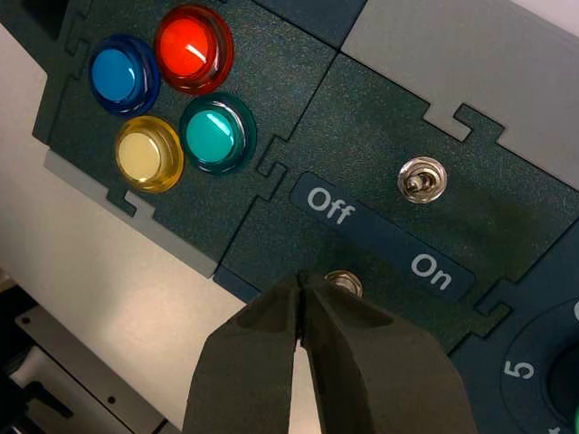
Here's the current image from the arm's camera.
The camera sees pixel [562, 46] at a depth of 5.1 inches.
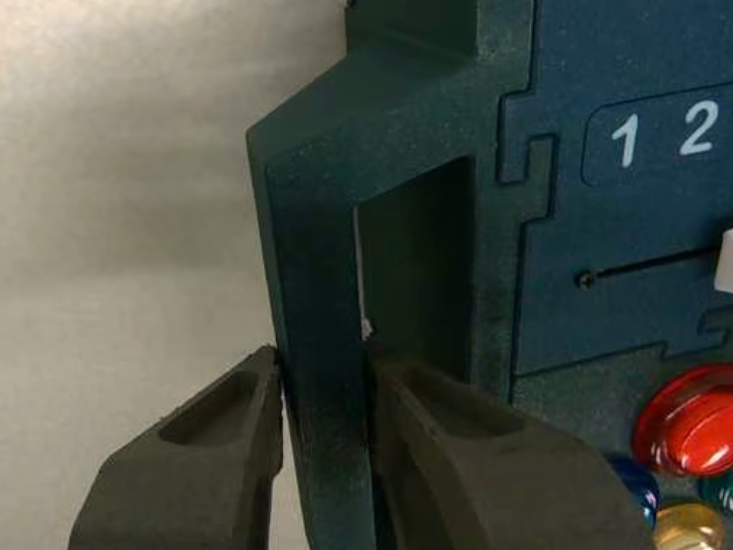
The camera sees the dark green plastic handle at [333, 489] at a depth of 5.1 inches.
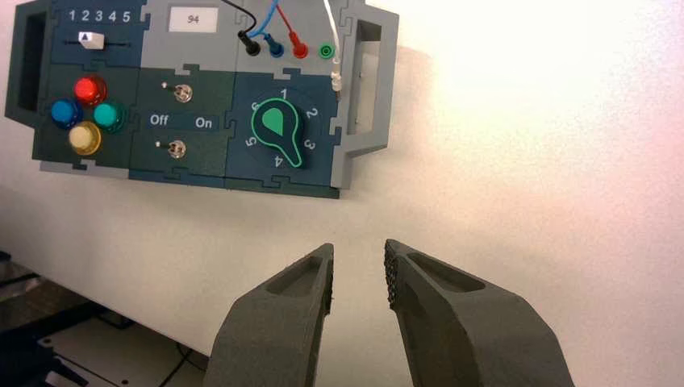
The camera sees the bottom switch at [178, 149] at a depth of 12.7 inches.
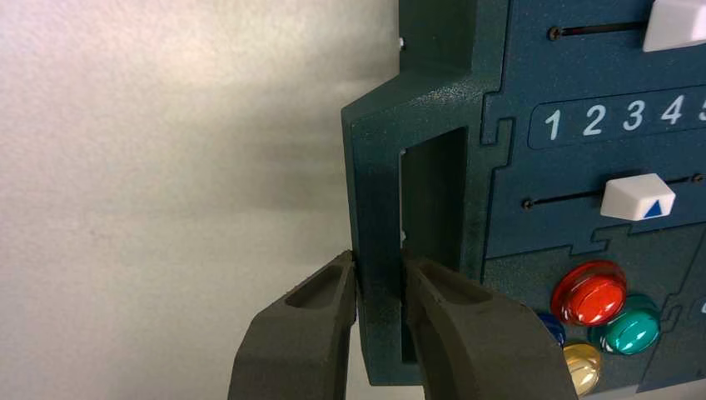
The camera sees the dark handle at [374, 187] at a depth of 4.6 inches.
